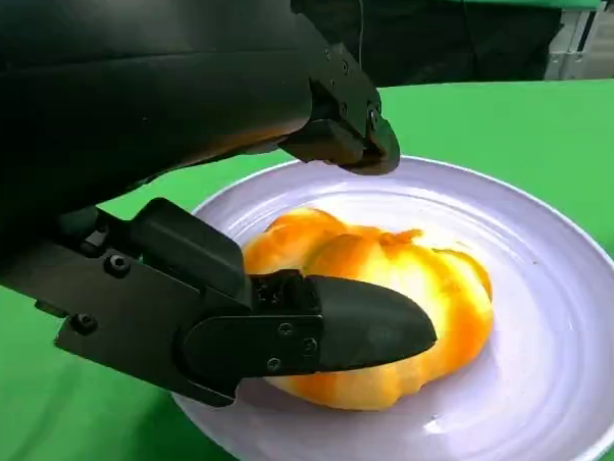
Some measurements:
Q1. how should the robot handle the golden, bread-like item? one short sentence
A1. grip it gently around the sides so it doesn't get squashed.

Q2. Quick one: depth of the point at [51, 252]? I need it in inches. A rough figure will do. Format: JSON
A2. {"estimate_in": 3}

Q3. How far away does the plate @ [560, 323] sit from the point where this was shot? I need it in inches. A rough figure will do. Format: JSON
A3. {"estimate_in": 6}

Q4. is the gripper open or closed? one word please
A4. open

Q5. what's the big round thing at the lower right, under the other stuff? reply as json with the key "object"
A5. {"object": "plate"}

